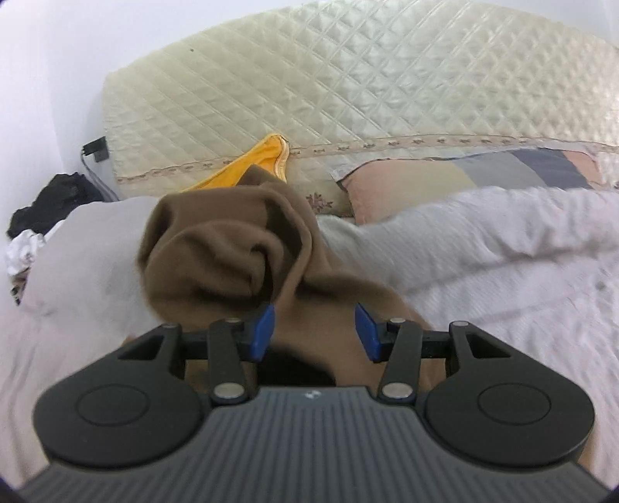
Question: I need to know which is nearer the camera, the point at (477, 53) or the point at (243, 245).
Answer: Out of the point at (477, 53) and the point at (243, 245), closest to the camera is the point at (243, 245).

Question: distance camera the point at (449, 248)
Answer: In camera coordinates, the point at (449, 248) has a depth of 0.313 metres.

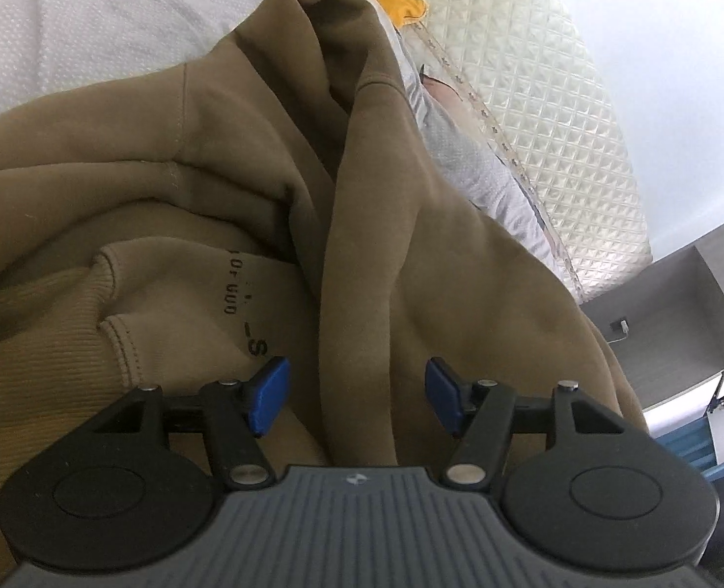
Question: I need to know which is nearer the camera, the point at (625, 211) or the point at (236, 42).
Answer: Out of the point at (625, 211) and the point at (236, 42), closest to the camera is the point at (236, 42).

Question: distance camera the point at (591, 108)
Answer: In camera coordinates, the point at (591, 108) has a depth of 0.800 metres.

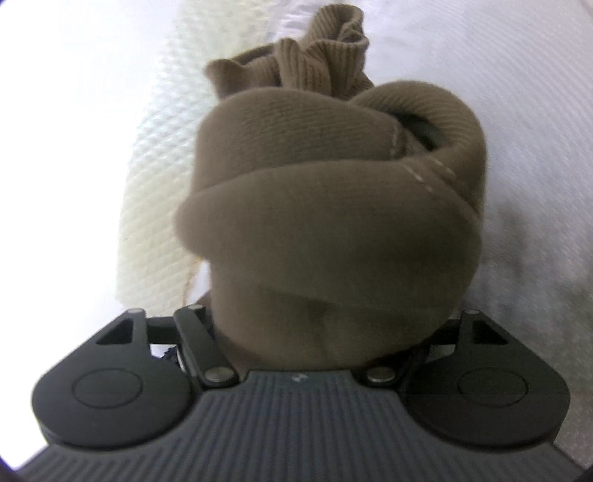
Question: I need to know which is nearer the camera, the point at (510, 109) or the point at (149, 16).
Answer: Out of the point at (510, 109) and the point at (149, 16), closest to the camera is the point at (510, 109).

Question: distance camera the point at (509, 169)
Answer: In camera coordinates, the point at (509, 169) has a depth of 0.114 metres.

